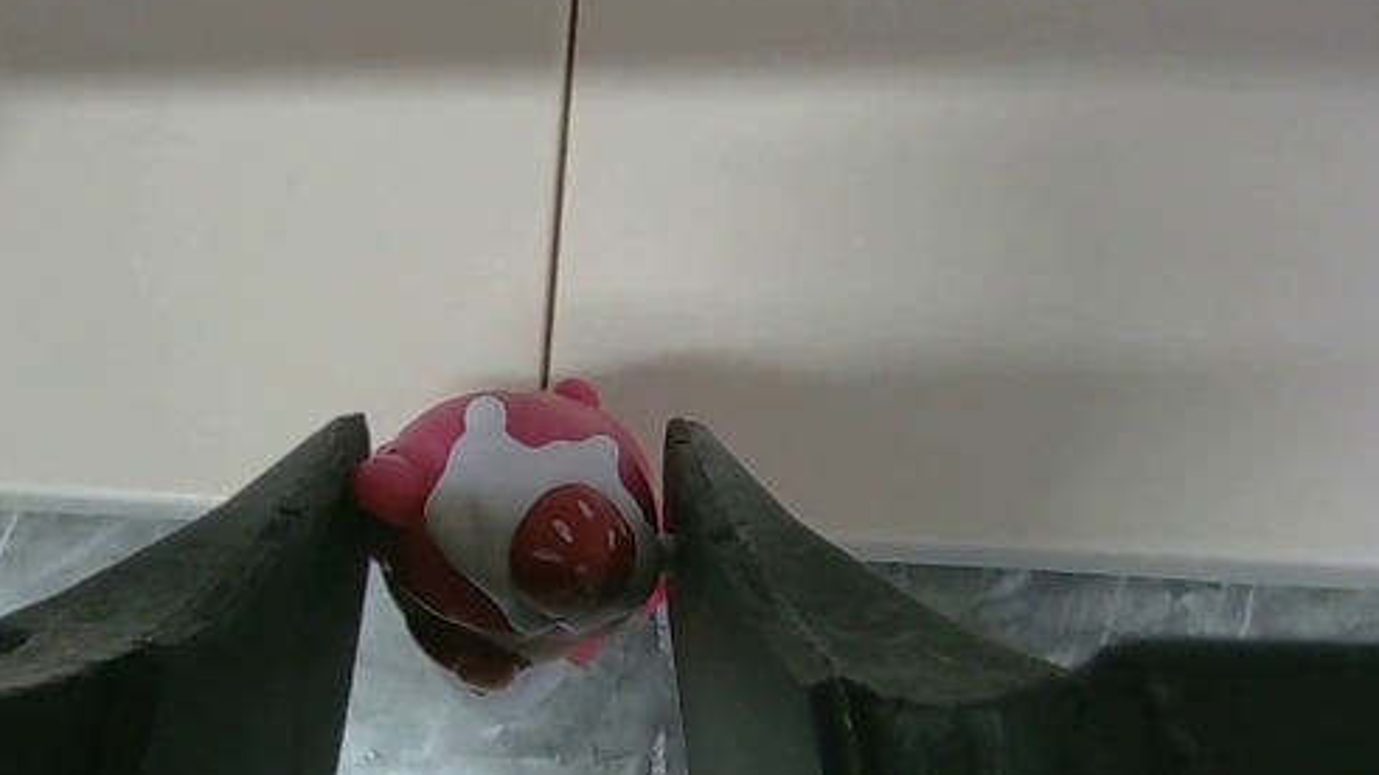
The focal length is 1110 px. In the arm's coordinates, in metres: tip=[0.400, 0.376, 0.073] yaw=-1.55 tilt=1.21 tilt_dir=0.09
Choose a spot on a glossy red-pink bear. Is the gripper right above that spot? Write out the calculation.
Glossy red-pink bear: pixel (518, 501)
Where the gripper would land: (514, 451)
Gap right in the picture ≈ 0.005 m
Gap up in the picture ≈ -0.010 m
Picture right, in the arm's axes = (cos(yaw), sin(yaw)) = (cos(-1.55), sin(-1.55)) = (0.021, -1.000)
Picture up, in the arm's axes = (-sin(yaw), cos(yaw)) = (1.000, 0.021)
Move = gap right × picture right + gap up × picture up = 0.005 × (0.021, -1.000) + (-0.010) × (1.000, 0.021) = (-0.010, -0.005) m
New position = tip + move = (0.400, 0.376) + (-0.010, -0.005) = (0.390, 0.371) m
Length of the move = √((-0.010)² + (-0.005)²) = 0.011 m
Lined up (within 0.02 m)? 0.011 < 0.02, so yes
